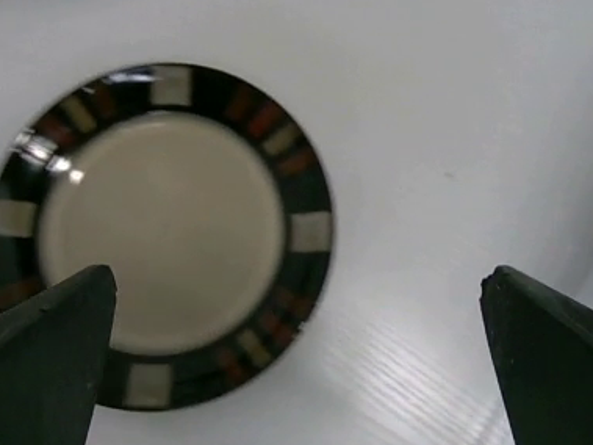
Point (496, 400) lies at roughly 39.3 centimeters from the camera.
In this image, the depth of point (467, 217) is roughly 41.5 centimeters.
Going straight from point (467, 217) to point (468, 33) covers 13.6 centimeters.
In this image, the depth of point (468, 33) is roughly 44.0 centimeters.
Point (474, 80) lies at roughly 43.3 centimeters from the camera.
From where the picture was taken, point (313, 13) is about 44.3 centimeters away.
